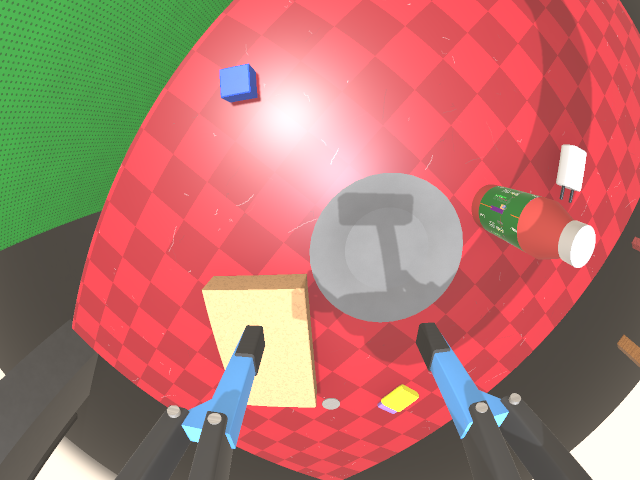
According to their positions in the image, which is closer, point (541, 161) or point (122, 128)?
point (541, 161)

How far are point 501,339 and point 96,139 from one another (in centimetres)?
78.8

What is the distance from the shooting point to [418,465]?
4.921 ft

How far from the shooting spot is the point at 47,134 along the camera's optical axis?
277 mm

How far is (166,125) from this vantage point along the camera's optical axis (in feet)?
0.76

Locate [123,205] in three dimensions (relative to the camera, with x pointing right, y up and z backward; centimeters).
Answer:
(-22.1, 3.9, -25.7)

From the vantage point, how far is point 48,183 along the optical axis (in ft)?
1.12

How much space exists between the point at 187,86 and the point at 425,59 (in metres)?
0.23

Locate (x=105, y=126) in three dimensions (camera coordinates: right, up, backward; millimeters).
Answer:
(-438, 232, -415)

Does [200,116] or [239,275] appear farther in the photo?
[239,275]

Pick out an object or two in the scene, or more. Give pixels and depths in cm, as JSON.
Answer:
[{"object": "block", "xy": [238, 83], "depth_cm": 19.8}, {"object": "bottle", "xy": [533, 224], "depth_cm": 15.9}, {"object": "charger", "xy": [571, 169], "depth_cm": 20.9}, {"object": "box", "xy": [281, 329], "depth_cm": 25.7}, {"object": "coin", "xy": [331, 403], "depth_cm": 33.1}, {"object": "plug", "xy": [398, 399], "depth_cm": 31.5}]

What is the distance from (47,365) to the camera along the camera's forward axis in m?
0.85

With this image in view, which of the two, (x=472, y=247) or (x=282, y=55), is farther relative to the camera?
(x=472, y=247)

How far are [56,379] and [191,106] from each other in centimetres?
163.7

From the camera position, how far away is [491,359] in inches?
12.26

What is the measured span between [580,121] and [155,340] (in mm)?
620

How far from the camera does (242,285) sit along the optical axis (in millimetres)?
254

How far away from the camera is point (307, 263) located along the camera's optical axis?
0.27m
